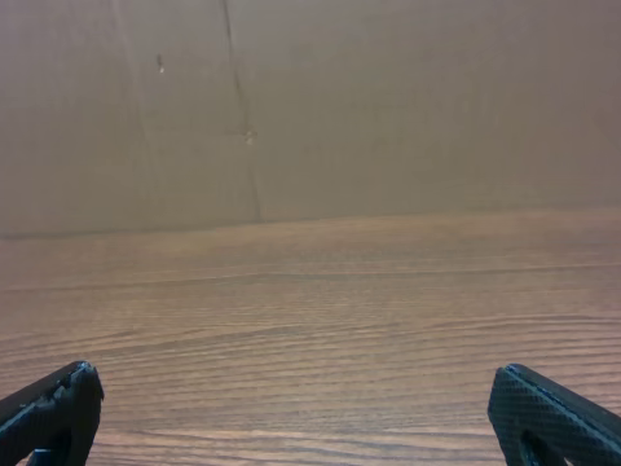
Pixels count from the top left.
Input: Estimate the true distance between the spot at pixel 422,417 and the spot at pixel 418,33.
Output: 44.0 cm
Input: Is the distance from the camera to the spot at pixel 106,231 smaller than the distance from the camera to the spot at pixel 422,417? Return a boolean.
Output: false
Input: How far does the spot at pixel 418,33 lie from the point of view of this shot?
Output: 52.0 cm
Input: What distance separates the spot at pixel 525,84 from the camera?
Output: 53.9 cm
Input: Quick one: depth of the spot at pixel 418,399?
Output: 32.0 cm
